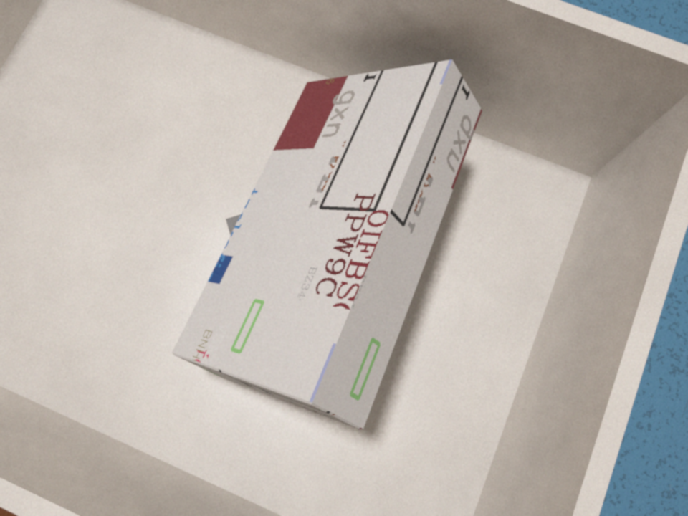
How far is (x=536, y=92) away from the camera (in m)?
0.288

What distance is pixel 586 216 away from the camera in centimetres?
32.0

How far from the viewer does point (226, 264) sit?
0.913 feet

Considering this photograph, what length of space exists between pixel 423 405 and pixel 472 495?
0.172 feet

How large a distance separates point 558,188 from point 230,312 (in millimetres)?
207

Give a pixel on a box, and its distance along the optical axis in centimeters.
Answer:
[335,239], 24.4 centimeters

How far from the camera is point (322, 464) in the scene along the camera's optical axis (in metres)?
0.309

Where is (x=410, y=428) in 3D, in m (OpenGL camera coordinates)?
(0.036, -0.092, -0.313)

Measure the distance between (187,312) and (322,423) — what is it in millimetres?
99

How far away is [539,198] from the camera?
13.42 inches

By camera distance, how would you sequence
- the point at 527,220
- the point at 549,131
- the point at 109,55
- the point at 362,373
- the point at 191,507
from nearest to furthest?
the point at 362,373, the point at 191,507, the point at 549,131, the point at 527,220, the point at 109,55

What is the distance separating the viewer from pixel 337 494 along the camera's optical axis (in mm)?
306

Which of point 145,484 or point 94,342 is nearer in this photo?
point 145,484

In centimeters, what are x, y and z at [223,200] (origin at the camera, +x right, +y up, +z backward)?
(-7.2, 3.4, -34.2)

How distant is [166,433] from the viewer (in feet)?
1.028

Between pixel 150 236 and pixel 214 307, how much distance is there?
9.5 centimetres

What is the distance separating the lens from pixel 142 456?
0.303 meters

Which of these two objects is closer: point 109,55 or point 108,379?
point 108,379
